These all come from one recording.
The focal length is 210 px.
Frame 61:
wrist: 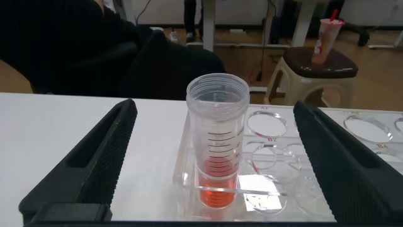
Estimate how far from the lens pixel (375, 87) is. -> I'd say 1.62 meters.
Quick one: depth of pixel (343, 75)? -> Depth: 0.89 meters.
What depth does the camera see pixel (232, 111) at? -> 0.10 meters from the camera.
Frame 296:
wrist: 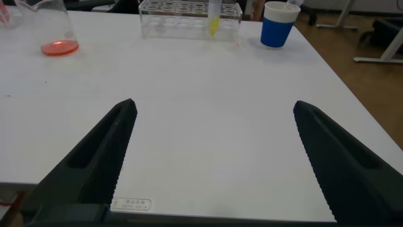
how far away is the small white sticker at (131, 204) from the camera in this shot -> Close to 0.21 meters.
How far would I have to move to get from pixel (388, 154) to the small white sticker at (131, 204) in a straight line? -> Around 0.34 meters.
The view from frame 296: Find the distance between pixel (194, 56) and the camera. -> Its depth is about 0.45 meters.
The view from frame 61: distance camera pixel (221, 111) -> I'd estimate 0.10 meters.
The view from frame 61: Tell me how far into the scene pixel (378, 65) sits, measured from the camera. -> Roughly 1.91 meters from the viewpoint.
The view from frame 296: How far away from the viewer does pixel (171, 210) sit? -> 0.21 meters from the camera.
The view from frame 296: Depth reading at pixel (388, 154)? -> Estimated at 0.28 meters.
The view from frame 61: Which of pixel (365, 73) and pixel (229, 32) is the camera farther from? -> The farther one is pixel (229, 32).
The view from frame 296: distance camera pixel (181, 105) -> That's 0.33 meters.
